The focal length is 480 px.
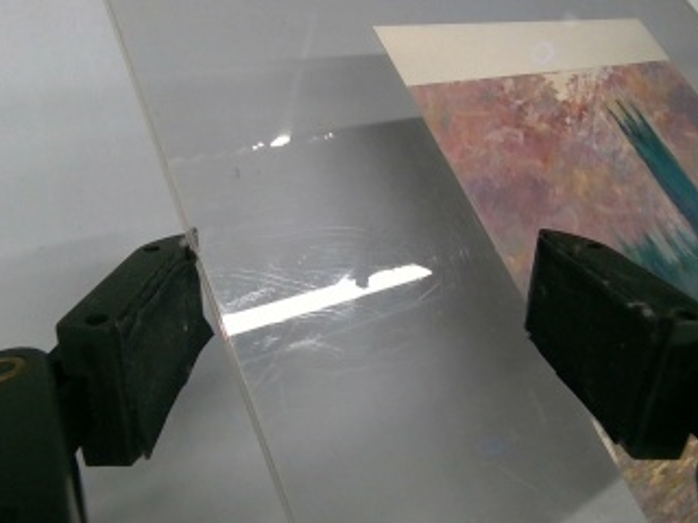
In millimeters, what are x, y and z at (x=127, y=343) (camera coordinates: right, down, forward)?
(-30, 11, 63)

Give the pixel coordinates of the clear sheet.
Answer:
(354,327)

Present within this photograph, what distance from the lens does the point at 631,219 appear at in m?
0.130

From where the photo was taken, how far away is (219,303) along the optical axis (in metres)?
0.102

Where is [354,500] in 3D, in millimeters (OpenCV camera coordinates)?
(1, 50, 98)

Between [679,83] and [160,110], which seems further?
[679,83]

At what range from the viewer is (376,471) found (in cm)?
10.1

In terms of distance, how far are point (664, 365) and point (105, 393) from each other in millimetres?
77

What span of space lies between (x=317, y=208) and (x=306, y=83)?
0.172ft

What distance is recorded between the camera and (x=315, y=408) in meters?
0.102

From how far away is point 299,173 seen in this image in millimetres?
122

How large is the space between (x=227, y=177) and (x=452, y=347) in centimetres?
7.0

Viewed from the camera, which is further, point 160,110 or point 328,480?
point 160,110

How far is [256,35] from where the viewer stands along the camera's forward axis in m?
0.148

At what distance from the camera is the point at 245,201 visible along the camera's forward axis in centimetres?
11.3

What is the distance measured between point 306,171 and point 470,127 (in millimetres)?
43

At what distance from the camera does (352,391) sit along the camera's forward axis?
105 mm
